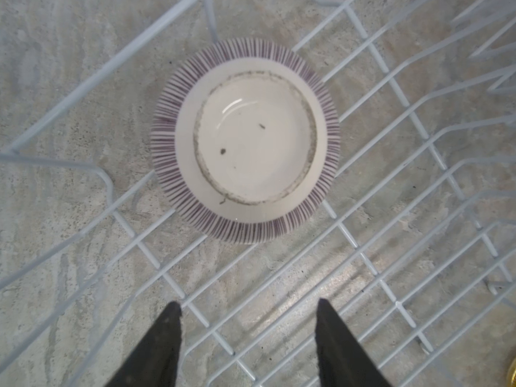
The dish rack at [446, 295] stays where it is. Does the pink-striped ribbed bowl at [246, 127] need to be moved left or right to reach it?
a. right
b. left
a
The dish rack at [446, 295] stays put while the pink-striped ribbed bowl at [246, 127] is moved to it. Is that move closer to the camera or farther from the camera?
a. closer
b. farther
b
Moving the dish rack at [446, 295] toward the pink-striped ribbed bowl at [246, 127]: up or down, as seen in the picture?
a. up
b. down
a
